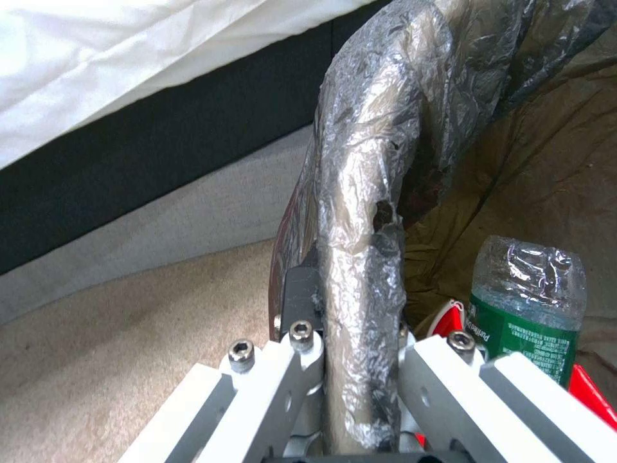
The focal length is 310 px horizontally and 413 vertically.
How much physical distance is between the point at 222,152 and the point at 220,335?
0.265m

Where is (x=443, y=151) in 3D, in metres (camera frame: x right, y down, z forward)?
(0.059, -0.027, 0.135)

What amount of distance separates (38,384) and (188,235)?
1.115 ft

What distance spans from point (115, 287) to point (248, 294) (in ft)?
0.962

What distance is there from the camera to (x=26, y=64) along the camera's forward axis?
1.004ft

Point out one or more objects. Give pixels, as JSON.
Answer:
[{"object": "small green-labelled plastic bottle", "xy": [524, 308]}]

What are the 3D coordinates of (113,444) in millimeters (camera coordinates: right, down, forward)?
(-326, 264, 523)

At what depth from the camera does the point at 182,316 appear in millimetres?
632

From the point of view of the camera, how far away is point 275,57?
18.82 inches

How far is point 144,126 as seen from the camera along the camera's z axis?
0.440 m

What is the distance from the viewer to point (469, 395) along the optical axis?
75mm

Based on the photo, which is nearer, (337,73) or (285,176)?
(337,73)

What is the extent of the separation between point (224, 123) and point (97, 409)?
0.442 m

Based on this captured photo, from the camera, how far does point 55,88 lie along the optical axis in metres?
0.328

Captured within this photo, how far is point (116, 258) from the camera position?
641 millimetres

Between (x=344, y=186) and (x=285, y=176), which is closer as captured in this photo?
(x=344, y=186)

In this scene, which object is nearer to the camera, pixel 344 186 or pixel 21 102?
pixel 344 186

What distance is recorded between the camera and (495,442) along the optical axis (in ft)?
0.213
